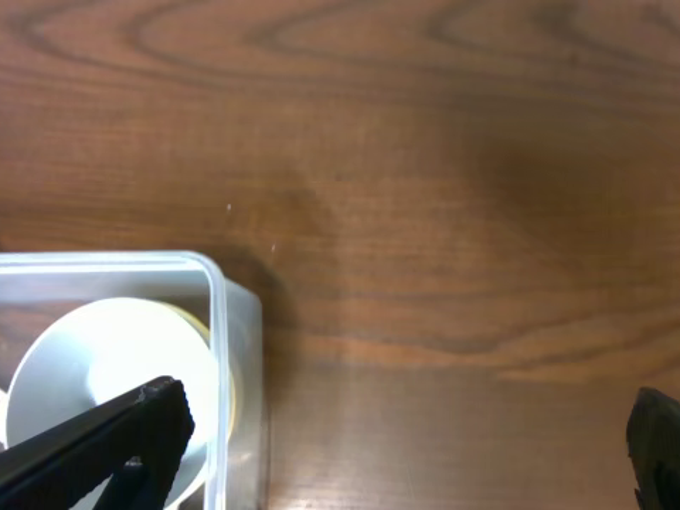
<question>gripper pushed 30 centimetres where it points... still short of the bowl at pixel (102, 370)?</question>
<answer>No</answer>
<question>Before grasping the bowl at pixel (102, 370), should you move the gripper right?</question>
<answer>No</answer>
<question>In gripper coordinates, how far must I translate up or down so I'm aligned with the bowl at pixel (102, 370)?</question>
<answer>11.2 centimetres down</answer>
